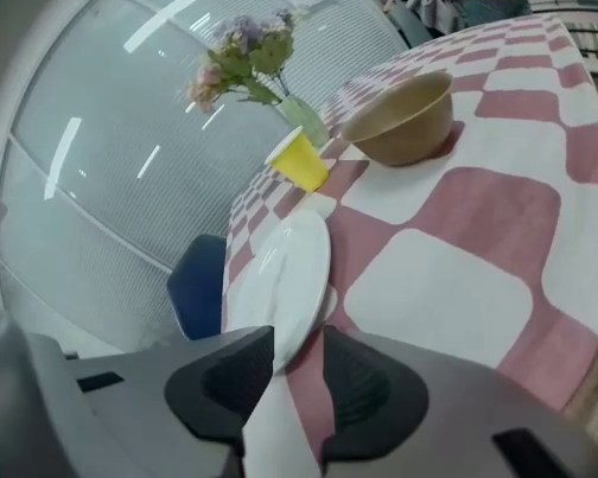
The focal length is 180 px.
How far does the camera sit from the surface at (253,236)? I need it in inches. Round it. 14 in
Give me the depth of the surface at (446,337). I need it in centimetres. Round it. 7 cm
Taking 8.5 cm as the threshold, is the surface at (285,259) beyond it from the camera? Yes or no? yes
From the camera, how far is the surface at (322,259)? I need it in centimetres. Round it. 16 cm
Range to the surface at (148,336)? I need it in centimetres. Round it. 112 cm
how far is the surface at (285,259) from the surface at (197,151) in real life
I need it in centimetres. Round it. 93 cm
